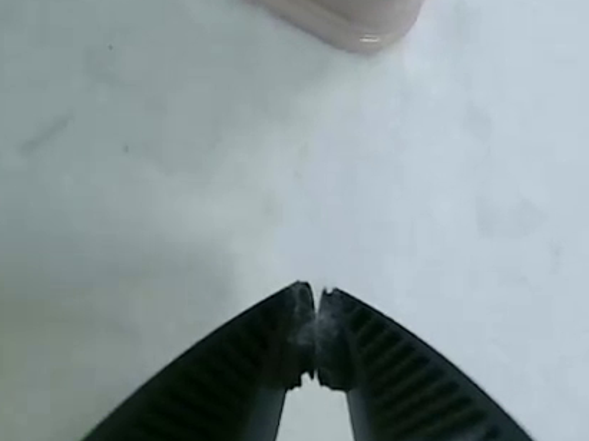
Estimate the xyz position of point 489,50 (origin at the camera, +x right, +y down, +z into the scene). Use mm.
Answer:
(59, -51, 191)

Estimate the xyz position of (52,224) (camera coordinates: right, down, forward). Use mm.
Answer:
(-54, 1, 154)

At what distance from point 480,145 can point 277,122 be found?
5.9cm

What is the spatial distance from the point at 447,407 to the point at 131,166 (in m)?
0.099

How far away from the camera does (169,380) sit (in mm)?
105

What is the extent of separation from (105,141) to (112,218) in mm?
19

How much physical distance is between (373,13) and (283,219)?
6.1 centimetres

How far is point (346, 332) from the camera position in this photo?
0.391 ft

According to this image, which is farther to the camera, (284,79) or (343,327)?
(284,79)

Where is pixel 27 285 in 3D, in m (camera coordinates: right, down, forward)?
(-0.058, 0.014, 0.150)

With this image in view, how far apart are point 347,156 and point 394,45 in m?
0.037

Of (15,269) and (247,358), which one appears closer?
(247,358)

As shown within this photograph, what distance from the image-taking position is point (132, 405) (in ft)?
0.323

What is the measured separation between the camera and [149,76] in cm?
16.6

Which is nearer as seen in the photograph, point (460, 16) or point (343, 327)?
point (343, 327)

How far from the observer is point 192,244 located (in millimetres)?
160

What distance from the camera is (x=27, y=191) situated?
154mm

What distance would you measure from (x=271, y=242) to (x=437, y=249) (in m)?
0.046

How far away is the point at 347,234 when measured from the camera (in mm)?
169

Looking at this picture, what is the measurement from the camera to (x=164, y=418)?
0.317ft

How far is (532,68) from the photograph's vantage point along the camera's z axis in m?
0.193
